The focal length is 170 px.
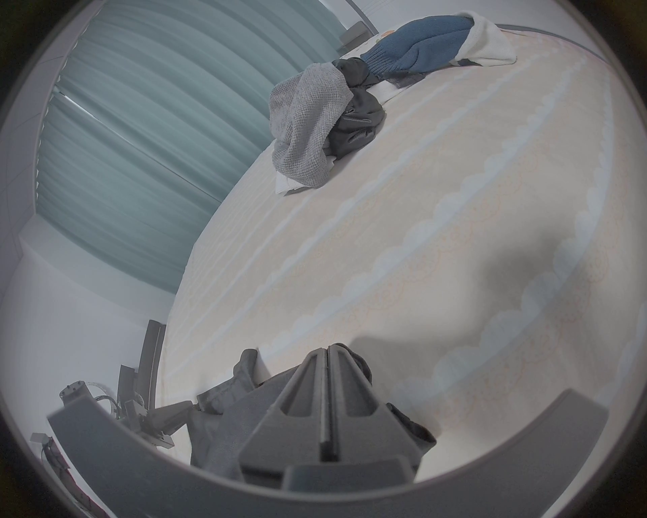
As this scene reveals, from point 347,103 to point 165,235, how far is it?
202.9 centimetres

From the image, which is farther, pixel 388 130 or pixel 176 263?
pixel 176 263

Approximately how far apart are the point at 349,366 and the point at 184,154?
5.400 feet

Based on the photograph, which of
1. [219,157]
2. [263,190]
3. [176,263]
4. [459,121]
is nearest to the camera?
[459,121]

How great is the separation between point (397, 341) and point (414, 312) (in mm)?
19

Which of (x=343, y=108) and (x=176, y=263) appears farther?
(x=176, y=263)

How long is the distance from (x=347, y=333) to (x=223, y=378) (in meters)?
0.196

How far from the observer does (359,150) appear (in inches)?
8.09

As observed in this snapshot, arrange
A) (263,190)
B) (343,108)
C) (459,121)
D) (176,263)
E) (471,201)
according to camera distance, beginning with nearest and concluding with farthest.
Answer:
(471,201) → (459,121) → (343,108) → (263,190) → (176,263)

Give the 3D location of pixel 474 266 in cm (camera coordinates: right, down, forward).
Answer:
(8.4, 0.4, 7.8)

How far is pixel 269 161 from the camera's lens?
581 mm

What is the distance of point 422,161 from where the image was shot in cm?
13.1

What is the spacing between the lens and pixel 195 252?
0.923 metres

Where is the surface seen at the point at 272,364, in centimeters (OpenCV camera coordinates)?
(-4.6, 9.5, 14.2)

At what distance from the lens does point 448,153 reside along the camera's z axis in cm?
11.5

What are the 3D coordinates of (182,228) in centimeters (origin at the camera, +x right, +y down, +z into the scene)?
(-136.4, -30.0, 139.9)

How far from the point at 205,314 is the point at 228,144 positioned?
4.273 feet

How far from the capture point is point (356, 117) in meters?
0.182

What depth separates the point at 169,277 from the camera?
1758 mm

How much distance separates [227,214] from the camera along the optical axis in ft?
2.098

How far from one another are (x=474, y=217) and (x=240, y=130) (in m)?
1.475

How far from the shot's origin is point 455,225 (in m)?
0.094

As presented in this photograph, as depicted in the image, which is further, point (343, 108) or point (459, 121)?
point (343, 108)
